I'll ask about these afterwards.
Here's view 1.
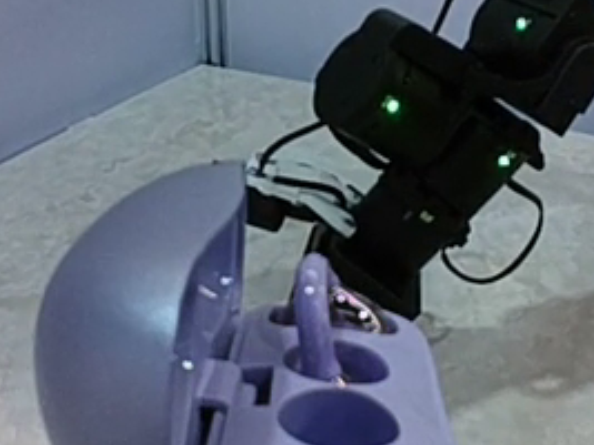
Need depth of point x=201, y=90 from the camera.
The depth is 96.7 centimeters.
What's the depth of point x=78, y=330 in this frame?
Its depth is about 7.5 centimeters.
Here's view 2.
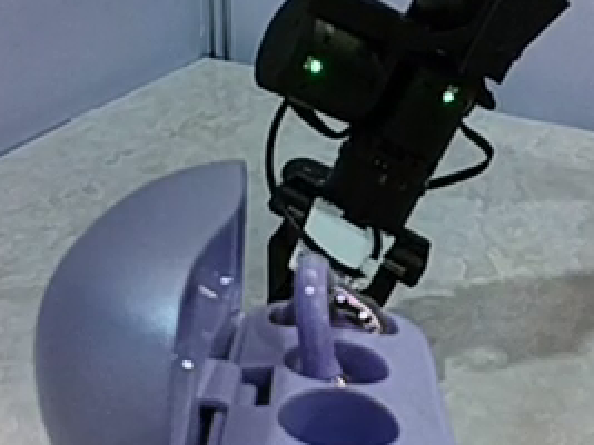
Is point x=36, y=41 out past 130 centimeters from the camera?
no
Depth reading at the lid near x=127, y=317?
Somewhere near 7.4 centimeters.
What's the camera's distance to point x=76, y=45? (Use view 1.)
86.8 centimeters.
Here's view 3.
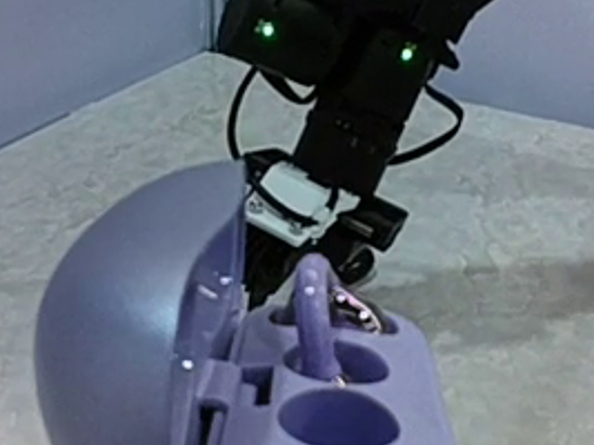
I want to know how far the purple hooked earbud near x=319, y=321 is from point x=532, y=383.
Just about 42.2 centimeters.
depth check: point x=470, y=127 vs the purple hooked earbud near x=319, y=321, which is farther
Looks like point x=470, y=127.
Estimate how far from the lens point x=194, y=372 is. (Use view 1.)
8.1 centimeters from the camera.
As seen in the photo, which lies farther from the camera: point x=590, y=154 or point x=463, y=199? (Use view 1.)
Point x=590, y=154 is further.
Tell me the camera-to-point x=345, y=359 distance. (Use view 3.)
Maybe 9.5 centimeters.
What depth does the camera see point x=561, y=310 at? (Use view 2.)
Close to 54.4 centimeters.
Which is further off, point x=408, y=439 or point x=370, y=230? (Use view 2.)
Point x=370, y=230.
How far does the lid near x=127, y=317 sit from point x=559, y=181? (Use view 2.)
Close to 70.4 centimeters.
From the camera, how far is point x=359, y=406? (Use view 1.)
Estimated at 8.5 centimeters.
